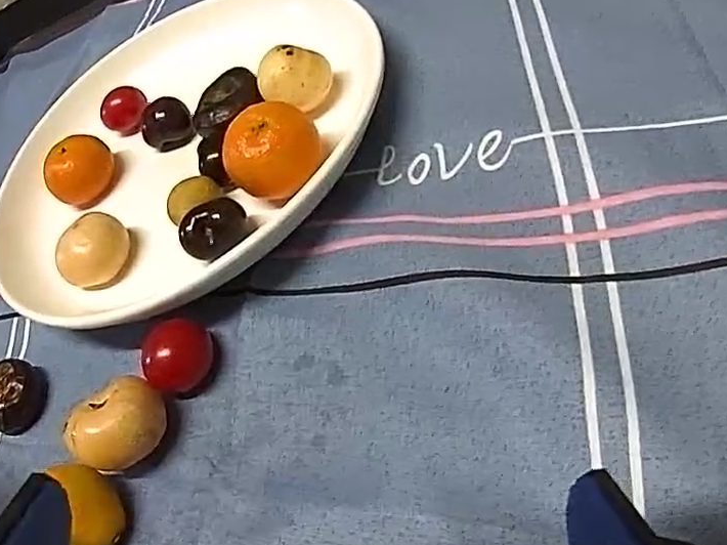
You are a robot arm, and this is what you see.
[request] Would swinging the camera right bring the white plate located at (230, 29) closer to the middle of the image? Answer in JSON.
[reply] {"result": "no"}
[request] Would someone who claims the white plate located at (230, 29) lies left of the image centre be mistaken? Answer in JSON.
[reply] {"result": "no"}
